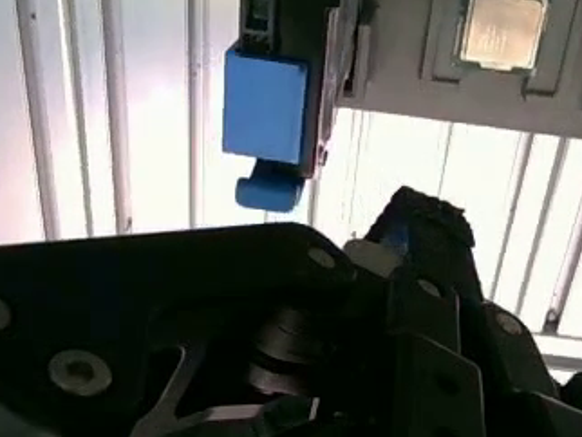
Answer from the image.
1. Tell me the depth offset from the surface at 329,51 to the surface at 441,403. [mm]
-101
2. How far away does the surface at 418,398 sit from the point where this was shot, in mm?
85
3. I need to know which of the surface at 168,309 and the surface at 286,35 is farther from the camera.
surface at 286,35
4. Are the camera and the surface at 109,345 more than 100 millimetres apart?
No.
